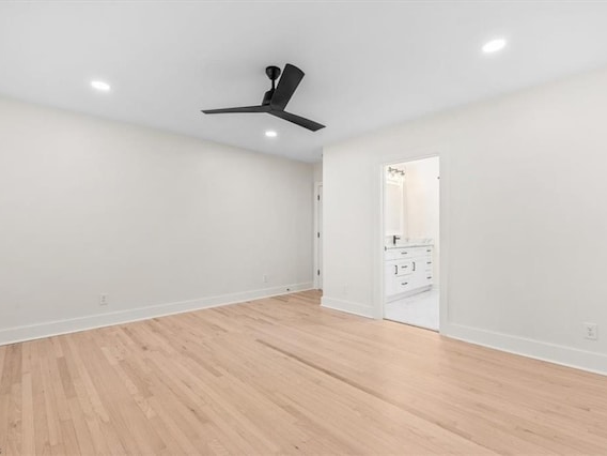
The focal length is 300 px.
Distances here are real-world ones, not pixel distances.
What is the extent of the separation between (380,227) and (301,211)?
2163mm

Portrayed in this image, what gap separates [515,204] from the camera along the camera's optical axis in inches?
112

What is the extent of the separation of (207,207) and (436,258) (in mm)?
4492

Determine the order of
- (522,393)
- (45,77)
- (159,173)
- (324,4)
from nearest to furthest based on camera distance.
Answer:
(324,4) → (522,393) → (45,77) → (159,173)

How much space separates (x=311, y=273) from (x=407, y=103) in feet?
12.2

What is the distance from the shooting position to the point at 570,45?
84.4 inches

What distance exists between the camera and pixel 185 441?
1.58m

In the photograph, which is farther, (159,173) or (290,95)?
(159,173)

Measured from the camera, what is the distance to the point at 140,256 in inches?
150

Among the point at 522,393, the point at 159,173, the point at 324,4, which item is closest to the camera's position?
the point at 324,4

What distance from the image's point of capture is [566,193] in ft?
8.53

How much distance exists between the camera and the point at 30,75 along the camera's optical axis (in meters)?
2.52

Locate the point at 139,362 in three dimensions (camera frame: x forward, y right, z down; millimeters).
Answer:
(2530, -1427, 1164)

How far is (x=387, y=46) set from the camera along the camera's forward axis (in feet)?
7.04

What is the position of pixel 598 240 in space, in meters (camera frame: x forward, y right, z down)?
(2.46, 2.40, 0.10)

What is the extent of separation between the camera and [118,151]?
3633 mm

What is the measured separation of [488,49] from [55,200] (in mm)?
4337

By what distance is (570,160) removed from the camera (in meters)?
2.59

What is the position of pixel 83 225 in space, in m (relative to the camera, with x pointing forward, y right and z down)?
(3.38, -2.56, -0.03)

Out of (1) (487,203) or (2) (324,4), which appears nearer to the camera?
(2) (324,4)

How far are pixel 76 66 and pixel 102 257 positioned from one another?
6.88 ft

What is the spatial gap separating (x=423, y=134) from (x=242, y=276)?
3.37m

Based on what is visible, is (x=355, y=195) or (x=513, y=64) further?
(x=355, y=195)
